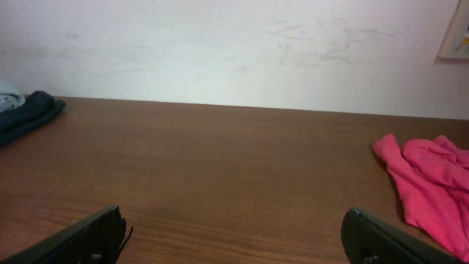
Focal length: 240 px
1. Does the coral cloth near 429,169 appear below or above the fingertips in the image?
above
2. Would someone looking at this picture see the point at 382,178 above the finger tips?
yes
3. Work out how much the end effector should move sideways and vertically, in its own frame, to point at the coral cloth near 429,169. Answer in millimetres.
301 millimetres right, 133 millimetres down
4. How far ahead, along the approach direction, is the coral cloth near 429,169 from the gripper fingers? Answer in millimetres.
roughly 235 millimetres
